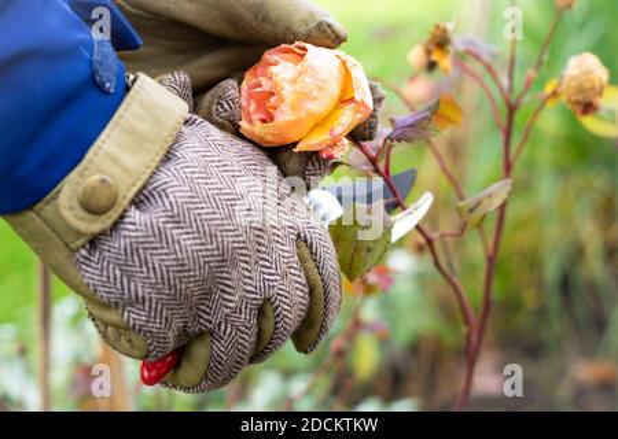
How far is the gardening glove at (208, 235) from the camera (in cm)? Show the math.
Edge pixels: (164, 157), (315, 349)
Physical span ≈ 10.4 cm
Span in the image = √((315 − 164)² + (349 − 157)²) = 244 px
Focal length ≈ 1840 px
Distance = focal length × physical span / span in the image = 1840 × 10.4 / 244 = 78.4 cm
